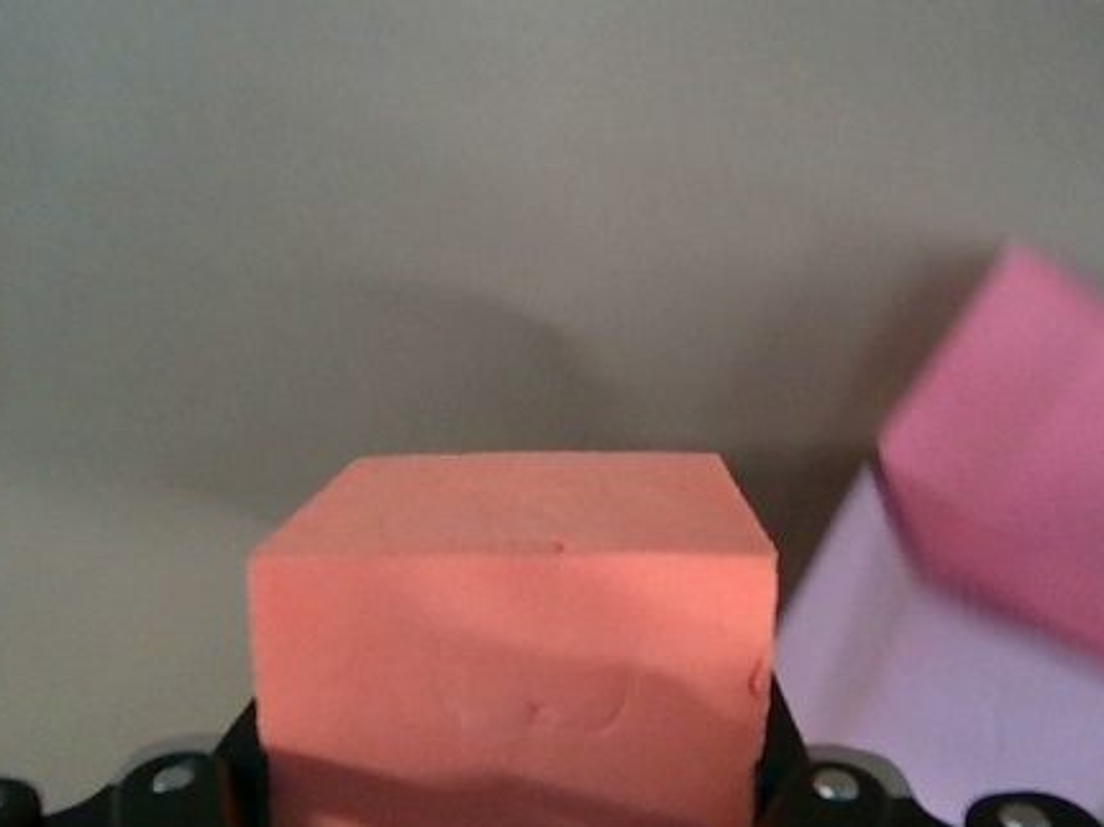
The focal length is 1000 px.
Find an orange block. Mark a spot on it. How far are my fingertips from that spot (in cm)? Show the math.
Where the fingertips would meet: pixel (529, 713), depth ≈ 16.4 cm
Orange block: pixel (513, 649), depth ≈ 11.5 cm
Forward = object depth - fingertip depth = 11.5 - 16.4 = -4.9 cm
Right of the fingertips ≈ 0.1 cm
Down from the fingertips ≈ -2.6 cm
Total distance = √(forward² + right² + down²) = √((-4.9)² + 0.1² + (-2.6)²) = 5.5 cm
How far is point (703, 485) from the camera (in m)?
0.154
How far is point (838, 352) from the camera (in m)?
0.243
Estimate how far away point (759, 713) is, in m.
0.116
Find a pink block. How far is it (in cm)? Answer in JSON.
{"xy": [1087, 469], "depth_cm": 17.9}
